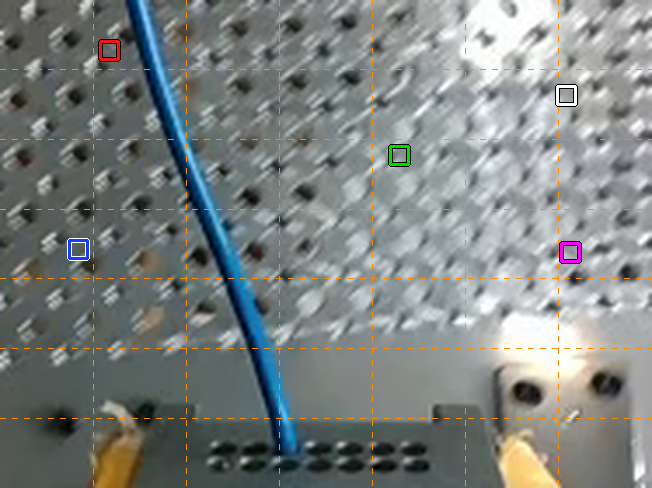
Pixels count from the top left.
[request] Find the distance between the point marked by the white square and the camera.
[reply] roughly 39.5 cm
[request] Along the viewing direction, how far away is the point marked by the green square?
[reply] roughly 38.7 cm
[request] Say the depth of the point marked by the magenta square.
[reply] roughly 39.3 cm
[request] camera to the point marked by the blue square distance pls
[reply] roughly 37.1 cm
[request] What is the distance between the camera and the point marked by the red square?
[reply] roughly 37.6 cm
